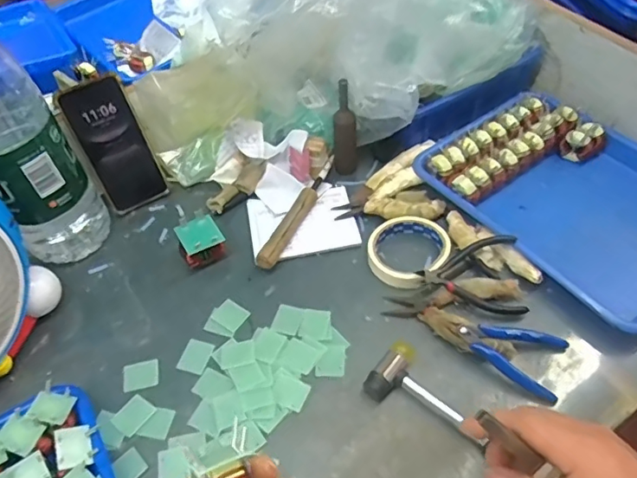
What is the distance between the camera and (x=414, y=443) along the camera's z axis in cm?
48.7

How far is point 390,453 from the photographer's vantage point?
0.483m

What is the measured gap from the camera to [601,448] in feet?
1.109

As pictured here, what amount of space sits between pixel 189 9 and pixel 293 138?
27.8 centimetres

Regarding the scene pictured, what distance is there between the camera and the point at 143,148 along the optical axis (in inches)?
26.92

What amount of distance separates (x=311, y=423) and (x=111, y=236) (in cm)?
36.1

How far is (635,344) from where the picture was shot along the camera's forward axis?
0.530 metres

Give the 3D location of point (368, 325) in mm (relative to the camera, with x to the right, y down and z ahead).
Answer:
(54, 93, 568)

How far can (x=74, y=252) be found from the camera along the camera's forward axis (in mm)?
671

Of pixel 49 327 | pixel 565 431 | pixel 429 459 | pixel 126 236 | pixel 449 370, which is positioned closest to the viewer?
pixel 565 431

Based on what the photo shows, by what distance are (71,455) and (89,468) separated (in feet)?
0.069

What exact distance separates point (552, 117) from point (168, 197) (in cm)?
52.8

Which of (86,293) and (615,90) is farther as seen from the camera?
(615,90)

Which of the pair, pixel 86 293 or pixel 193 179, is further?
pixel 193 179

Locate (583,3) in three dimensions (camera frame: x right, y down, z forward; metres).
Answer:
(0.388, -0.344, 0.770)

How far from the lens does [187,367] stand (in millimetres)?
551

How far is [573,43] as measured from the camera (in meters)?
0.708

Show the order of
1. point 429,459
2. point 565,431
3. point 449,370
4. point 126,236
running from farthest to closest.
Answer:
point 126,236
point 449,370
point 429,459
point 565,431

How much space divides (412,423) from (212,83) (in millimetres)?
462

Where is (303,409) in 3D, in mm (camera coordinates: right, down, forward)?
(-15, 166, 514)

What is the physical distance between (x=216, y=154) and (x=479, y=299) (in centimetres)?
38.6

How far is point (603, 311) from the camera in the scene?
0.534 metres

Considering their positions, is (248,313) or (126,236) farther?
(126,236)
